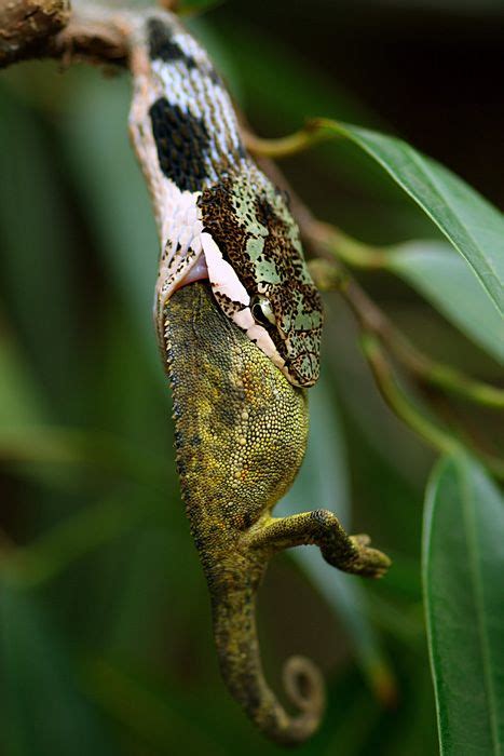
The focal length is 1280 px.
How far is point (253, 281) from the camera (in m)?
0.14
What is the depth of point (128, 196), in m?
0.28
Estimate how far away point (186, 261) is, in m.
0.15
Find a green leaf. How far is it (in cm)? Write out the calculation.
Position in the image: (336, 498)
Edges: (310, 392), (385, 701)
Apparent size = √((385 - 310)² + (701 - 392)²) = 318 px
True size ≈ 5.2 cm
Distance from the camera = focal length × true size / apparent size = 1280 × 5.2 / 318 = 20.9 cm
